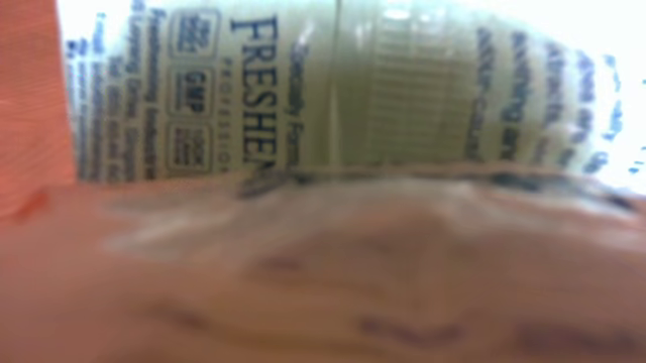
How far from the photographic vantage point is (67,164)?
0.339m

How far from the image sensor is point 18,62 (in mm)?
339

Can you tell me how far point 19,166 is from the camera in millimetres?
333

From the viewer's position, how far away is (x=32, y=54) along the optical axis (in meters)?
0.342

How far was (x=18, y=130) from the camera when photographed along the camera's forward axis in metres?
0.335

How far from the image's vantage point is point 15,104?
1.103 feet
